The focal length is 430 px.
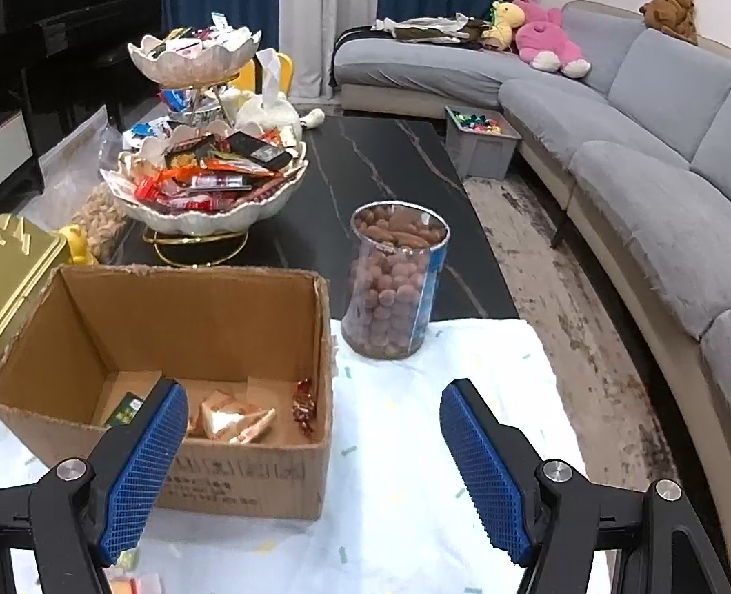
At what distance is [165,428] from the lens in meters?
0.098

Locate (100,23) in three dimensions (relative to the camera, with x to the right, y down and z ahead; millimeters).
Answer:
(-1203, -1272, 1383)

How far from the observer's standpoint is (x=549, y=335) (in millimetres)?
1082

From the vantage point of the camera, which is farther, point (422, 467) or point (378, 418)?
point (378, 418)

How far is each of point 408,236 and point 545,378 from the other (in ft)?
0.754

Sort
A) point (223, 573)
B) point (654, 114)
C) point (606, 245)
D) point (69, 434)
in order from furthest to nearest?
point (654, 114) > point (606, 245) > point (223, 573) > point (69, 434)

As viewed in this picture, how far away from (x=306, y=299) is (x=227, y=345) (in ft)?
0.311

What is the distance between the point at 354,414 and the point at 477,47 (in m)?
2.177

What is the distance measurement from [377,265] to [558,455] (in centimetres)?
27.1

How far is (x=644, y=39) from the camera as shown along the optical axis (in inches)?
55.87

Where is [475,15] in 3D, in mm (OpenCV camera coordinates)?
(748, -1730, 2181)

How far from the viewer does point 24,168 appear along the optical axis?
1.260m

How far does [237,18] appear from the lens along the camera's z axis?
203.4cm

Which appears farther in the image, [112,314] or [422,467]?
[422,467]

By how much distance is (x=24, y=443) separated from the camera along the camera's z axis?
22.9cm

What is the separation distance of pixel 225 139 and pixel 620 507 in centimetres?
67.2

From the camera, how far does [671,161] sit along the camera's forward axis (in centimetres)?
115.3

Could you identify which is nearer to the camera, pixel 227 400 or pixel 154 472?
pixel 154 472

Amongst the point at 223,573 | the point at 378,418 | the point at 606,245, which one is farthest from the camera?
the point at 606,245

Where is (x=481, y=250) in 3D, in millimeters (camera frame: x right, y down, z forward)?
(181, -71, 644)

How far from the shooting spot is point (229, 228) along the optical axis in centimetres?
49.4

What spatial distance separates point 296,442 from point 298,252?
302 mm

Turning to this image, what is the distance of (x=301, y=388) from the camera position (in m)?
0.397
